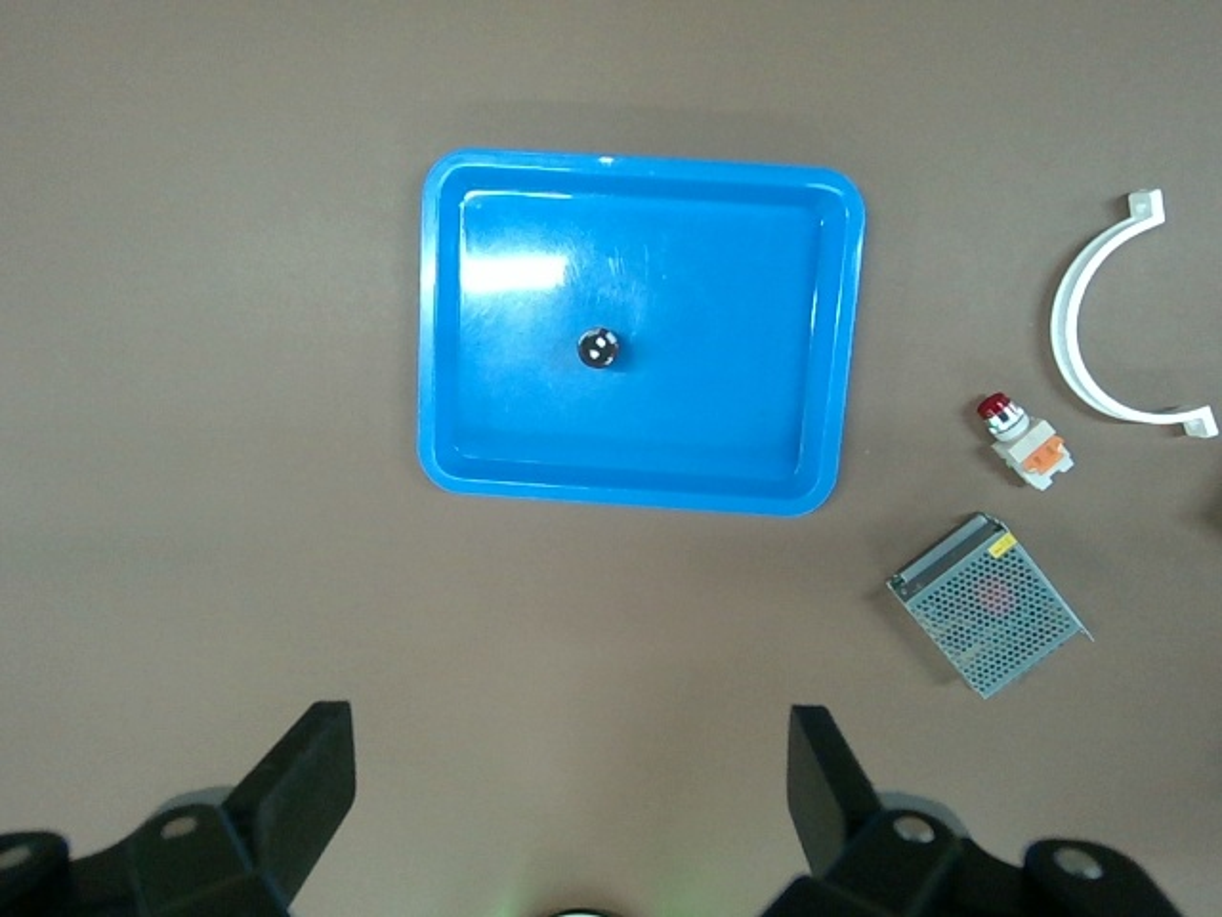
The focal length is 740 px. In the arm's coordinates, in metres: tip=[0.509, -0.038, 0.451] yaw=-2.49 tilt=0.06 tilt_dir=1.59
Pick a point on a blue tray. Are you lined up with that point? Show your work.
Blue tray: pixel (632, 486)
Where the gripper would land: (623, 468)
Offset right in the image ≈ 0.007 m
Offset up in the image ≈ -0.012 m
Image right, in the arm's axes = (cos(yaw), sin(yaw)) = (cos(-2.49), sin(-2.49)) = (-0.795, -0.606)
Image up, in the arm's axes = (-sin(yaw), cos(yaw)) = (0.606, -0.795)
Move = offset right × image right + offset up × image up = 0.007 × (-0.795, -0.606) + (-0.012) × (0.606, -0.795) = (-0.013, 0.005) m
New position = tip + move = (0.509, -0.038) + (-0.013, 0.005) = (0.496, -0.033) m
Length of the move = √((-0.013)² + 0.005²) = 0.014 m
Lined up (within 0.02 m)? 0.014 < 0.02, so yes
